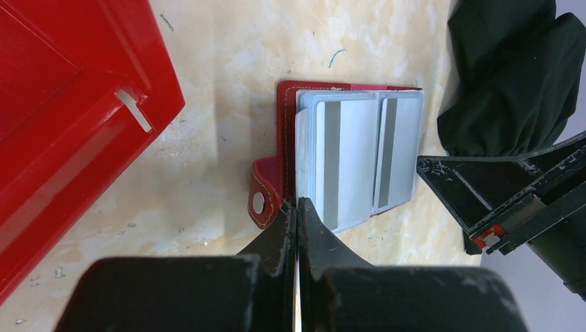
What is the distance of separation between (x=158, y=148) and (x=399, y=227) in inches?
9.34

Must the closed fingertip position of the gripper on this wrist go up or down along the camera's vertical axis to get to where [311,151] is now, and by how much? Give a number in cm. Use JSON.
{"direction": "up", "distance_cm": 2.8}

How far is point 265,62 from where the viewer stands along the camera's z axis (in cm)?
15.6

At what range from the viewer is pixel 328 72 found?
0.188 metres

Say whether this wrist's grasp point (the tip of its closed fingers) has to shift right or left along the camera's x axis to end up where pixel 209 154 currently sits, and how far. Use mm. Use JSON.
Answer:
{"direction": "left", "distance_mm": 43}

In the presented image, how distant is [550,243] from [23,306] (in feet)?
0.922

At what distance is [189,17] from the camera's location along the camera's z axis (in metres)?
0.127

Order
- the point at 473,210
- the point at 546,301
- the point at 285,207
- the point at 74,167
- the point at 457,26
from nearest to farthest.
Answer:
the point at 74,167
the point at 285,207
the point at 473,210
the point at 457,26
the point at 546,301

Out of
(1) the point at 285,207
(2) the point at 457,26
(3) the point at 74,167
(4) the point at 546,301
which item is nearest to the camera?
(3) the point at 74,167

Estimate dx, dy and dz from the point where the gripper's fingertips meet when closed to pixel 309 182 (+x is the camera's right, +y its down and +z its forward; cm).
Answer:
(0.7, -0.9, 3.5)

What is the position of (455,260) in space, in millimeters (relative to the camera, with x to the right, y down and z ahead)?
(228, 136, 428)

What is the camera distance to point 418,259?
1.100 ft

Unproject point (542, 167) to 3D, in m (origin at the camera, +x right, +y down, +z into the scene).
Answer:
(0.171, 0.001, 0.207)

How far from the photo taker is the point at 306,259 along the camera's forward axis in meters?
0.074

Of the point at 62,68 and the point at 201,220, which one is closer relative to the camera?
the point at 62,68

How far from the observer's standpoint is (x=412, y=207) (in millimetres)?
302

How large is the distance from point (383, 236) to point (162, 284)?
0.864ft

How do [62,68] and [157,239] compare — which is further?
[157,239]

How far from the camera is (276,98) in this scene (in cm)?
16.5

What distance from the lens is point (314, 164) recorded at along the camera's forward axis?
7.32 inches

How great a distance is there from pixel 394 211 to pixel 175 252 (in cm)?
20.1

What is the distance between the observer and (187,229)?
14.3 cm

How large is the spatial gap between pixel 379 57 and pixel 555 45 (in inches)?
7.51

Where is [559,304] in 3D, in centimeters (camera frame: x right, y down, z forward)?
(45.5, 24.1, 51.4)

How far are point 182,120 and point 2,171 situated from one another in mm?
68

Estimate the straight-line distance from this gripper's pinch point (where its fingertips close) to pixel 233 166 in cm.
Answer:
3.9

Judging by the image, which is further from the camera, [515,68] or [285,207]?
[515,68]
